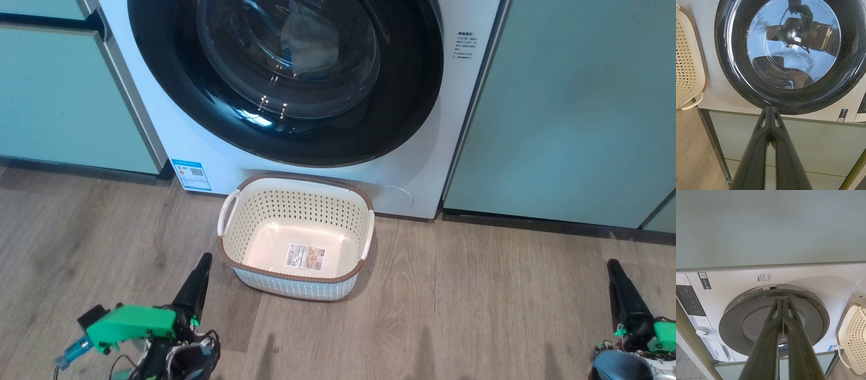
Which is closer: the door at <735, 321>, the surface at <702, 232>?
The surface at <702, 232>

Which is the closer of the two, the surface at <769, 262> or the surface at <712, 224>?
The surface at <712, 224>

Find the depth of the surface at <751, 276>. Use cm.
44.8 cm

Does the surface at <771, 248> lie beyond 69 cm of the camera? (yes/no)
No

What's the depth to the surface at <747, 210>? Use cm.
34.5 cm

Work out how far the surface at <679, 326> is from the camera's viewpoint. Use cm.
56.7 cm

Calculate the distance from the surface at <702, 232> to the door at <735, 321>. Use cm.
34.8 cm

